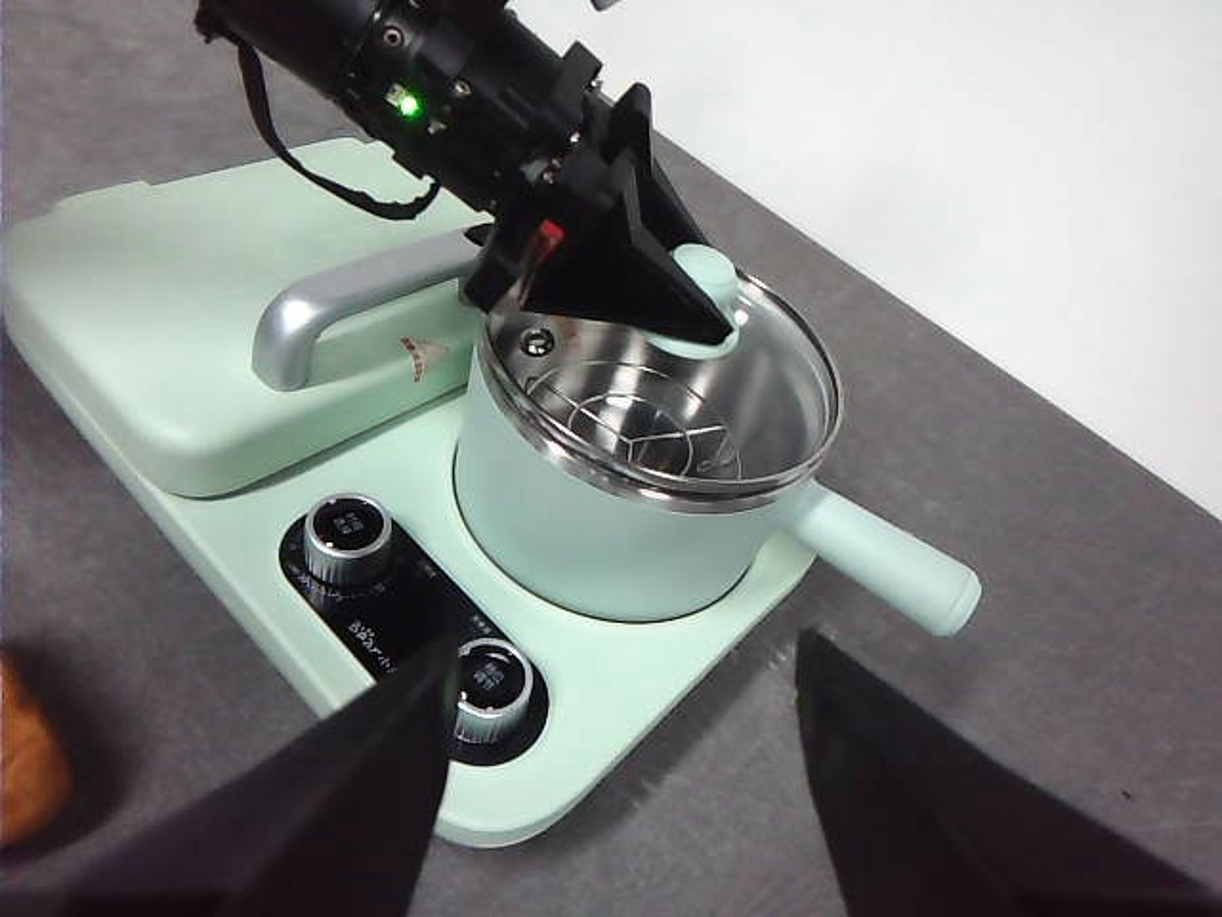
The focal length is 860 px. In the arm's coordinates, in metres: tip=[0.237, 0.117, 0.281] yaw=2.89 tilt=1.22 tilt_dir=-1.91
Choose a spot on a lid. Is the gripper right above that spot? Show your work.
Lid: at (655, 419)
Spot straight below the gripper: below the picture
Offset right in the picture ~ 0.051 m
Offset up in the picture ~ 0.242 m
Picture right, in the arm's axes = (cos(yaw), sin(yaw)) = (cos(2.89), sin(2.89)) = (-0.969, 0.249)
Picture up, in the arm's axes = (-sin(yaw), cos(yaw)) = (-0.249, -0.969)
Move = offset right * picture right + offset up * picture up = 0.051 * (-0.969, 0.249) + 0.242 * (-0.249, -0.969) = (-0.110, -0.222) m
Target = tip + move = (0.237, 0.117) + (-0.110, -0.222) = (0.127, -0.105) m
Length of the move = sqrt((-0.110)**2 + (-0.222)**2) = 0.248 m
Lined up (within 0.02 m)? 0.248 >= 0.02, so no
